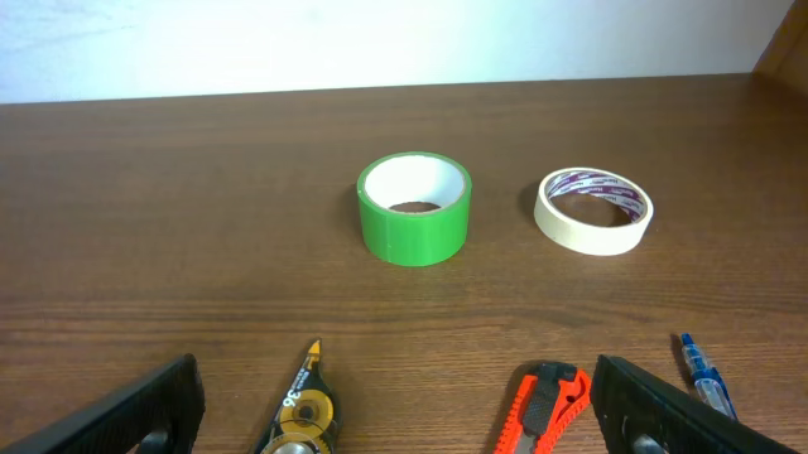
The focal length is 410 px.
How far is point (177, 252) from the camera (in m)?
0.34
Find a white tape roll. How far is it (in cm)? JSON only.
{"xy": [594, 240], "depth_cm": 31.8}
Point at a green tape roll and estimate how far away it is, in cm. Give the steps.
Position in the image: (410, 238)
Edges: (360, 208), (469, 208)
Size in pixels = 469 − 360 = 109 px
Actual size ≈ 8.2 cm
Depth = focal length × actual size ÷ size in pixels = 410 × 8.2 ÷ 109 = 30.8 cm
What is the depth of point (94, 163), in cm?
46.0
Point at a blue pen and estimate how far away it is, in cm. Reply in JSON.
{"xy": [711, 386], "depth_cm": 23.3}
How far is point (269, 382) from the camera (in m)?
0.25
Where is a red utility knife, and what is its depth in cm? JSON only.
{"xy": [551, 401], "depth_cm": 22.6}
